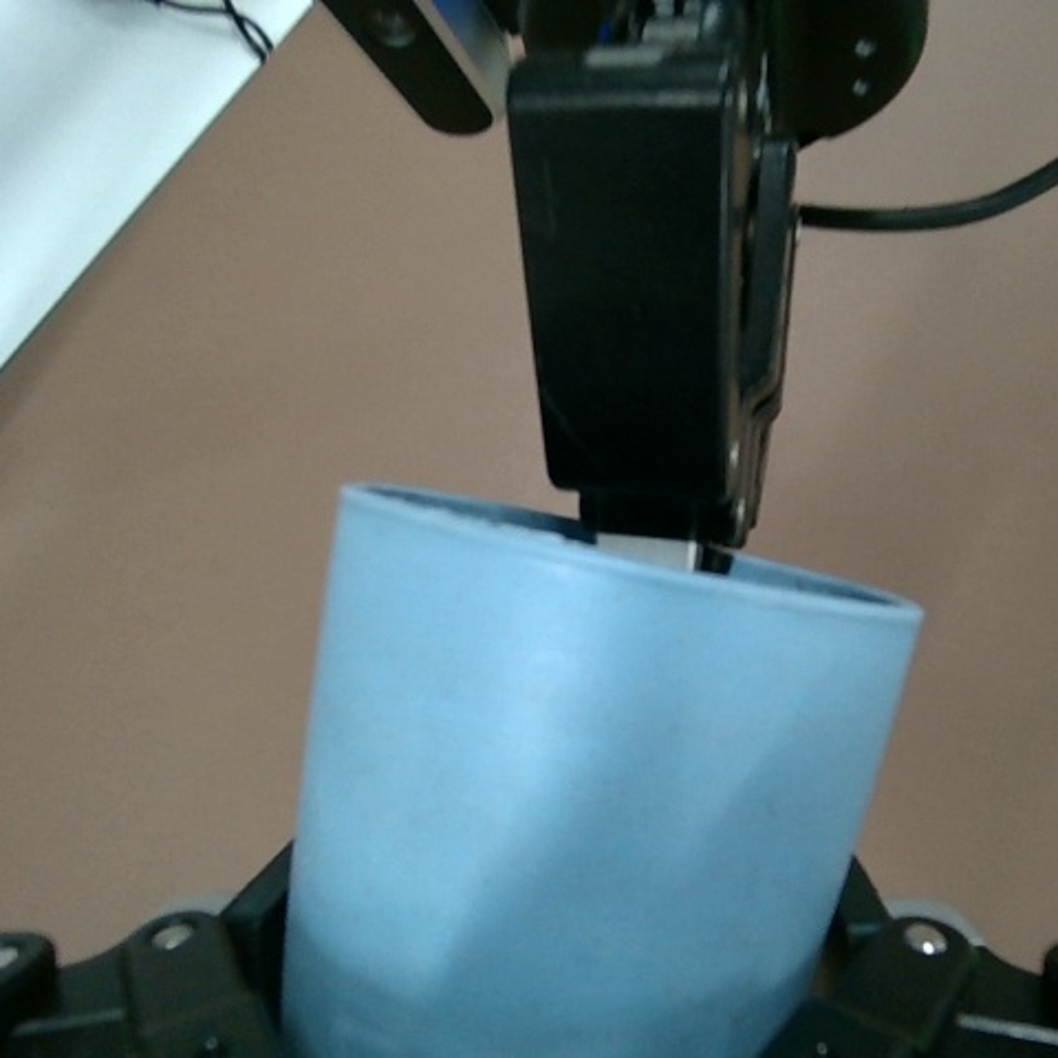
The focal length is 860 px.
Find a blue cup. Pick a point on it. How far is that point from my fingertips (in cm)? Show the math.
Where the fingertips would meet: pixel (572, 861), depth ≈ 16.4 cm
Blue cup: pixel (591, 765), depth ≈ 8.8 cm
Ahead = object depth − fingertip depth = 8.8 − 16.4 = -7.6 cm
Right of the fingertips ≈ 0.7 cm
Down from the fingertips ≈ -3.9 cm
Straight-line distance = √(ahead² + right² + down²) = √((-7.6)² + 0.7² + (-3.9)²) = 8.6 cm
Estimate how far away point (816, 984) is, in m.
0.119
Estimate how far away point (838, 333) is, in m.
0.658
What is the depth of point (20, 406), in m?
0.621
